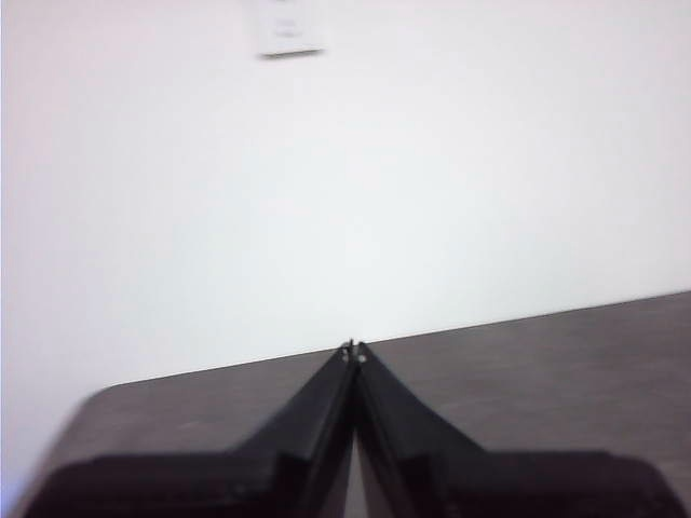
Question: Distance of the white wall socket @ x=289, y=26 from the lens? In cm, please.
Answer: 68.0

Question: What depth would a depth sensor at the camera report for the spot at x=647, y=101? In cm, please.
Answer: 77.4

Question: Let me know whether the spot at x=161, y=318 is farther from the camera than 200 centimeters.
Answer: no

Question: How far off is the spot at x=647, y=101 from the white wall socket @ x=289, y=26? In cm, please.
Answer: 56.2

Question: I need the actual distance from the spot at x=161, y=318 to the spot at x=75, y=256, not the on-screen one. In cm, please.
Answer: 15.1

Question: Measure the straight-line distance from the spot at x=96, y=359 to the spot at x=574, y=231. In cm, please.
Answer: 78.9

